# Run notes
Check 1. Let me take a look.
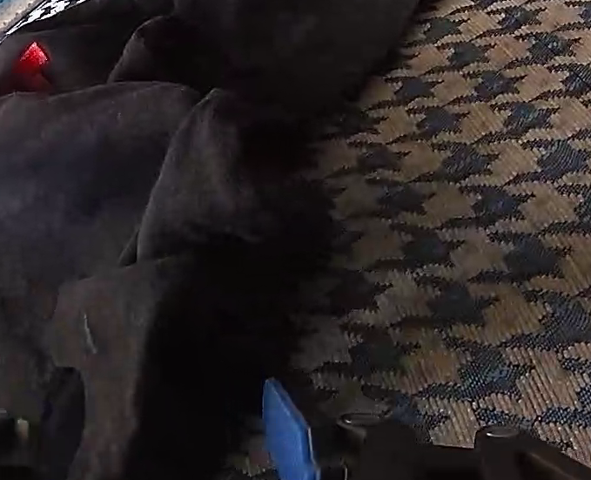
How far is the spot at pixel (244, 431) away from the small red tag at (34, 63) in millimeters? 205
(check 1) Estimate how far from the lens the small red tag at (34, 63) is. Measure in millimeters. 279
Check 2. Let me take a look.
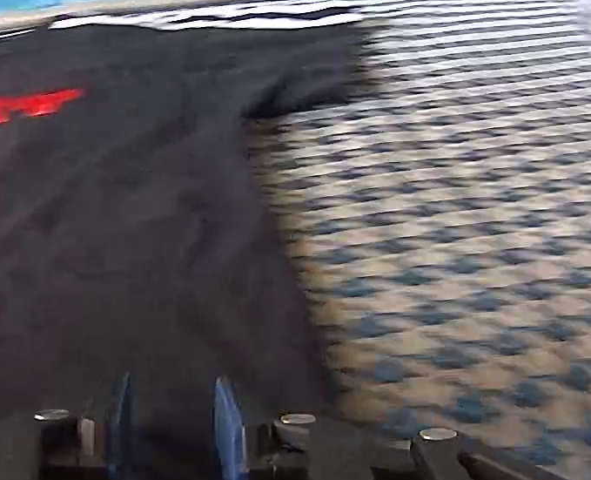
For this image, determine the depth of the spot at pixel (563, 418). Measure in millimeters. 222
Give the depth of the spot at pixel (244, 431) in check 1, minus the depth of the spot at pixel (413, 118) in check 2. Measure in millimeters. -228
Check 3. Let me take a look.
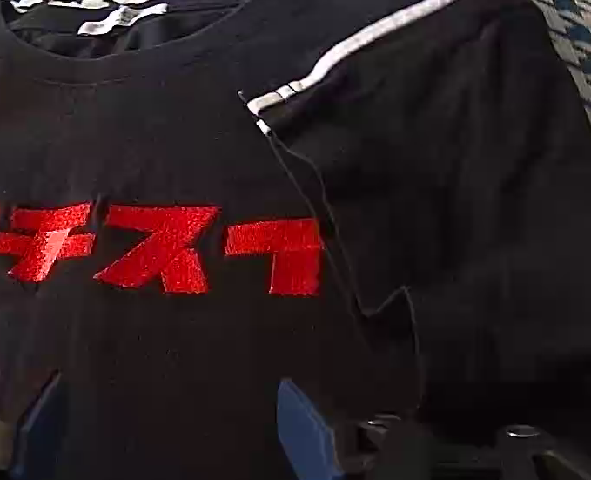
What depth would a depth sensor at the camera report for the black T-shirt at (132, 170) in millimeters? 229
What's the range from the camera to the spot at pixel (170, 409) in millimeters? 177
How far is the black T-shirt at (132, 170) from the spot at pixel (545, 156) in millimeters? 143
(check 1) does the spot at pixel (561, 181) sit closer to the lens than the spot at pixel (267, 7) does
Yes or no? Yes
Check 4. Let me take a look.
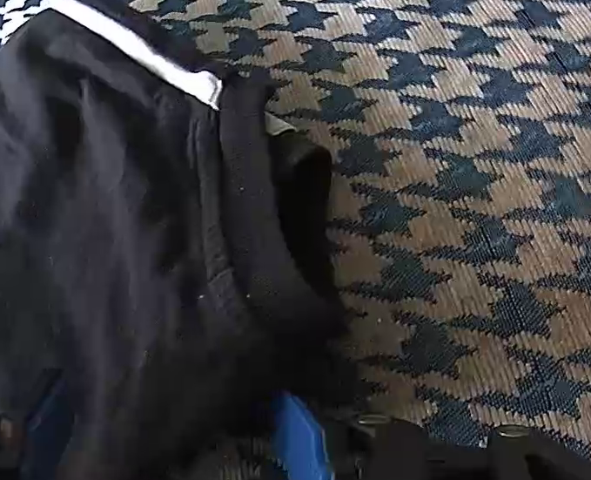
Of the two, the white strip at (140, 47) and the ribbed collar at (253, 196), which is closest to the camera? ribbed collar
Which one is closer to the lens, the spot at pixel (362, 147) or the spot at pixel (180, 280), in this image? spot at pixel (180, 280)
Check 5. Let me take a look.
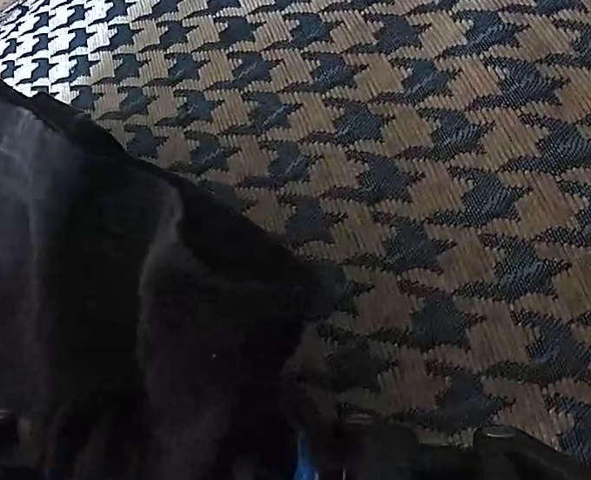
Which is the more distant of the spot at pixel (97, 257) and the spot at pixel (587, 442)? spot at pixel (97, 257)
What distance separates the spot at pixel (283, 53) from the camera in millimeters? 216
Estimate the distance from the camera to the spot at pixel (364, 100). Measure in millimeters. 194
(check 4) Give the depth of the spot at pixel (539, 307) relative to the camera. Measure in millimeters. 160
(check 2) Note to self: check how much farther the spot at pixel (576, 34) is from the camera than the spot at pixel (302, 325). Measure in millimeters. 267
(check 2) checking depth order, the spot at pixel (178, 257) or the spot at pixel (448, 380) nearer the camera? spot at pixel (448, 380)
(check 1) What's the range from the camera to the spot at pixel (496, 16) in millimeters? 229
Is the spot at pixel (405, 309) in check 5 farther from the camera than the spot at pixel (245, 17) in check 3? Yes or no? No
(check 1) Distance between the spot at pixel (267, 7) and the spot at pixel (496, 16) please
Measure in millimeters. 100
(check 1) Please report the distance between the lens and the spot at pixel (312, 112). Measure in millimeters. 241
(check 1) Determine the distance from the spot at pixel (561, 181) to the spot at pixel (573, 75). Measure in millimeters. 44
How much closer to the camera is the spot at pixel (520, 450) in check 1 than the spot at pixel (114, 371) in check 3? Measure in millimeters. 100
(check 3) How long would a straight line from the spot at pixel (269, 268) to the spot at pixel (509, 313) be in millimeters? 75
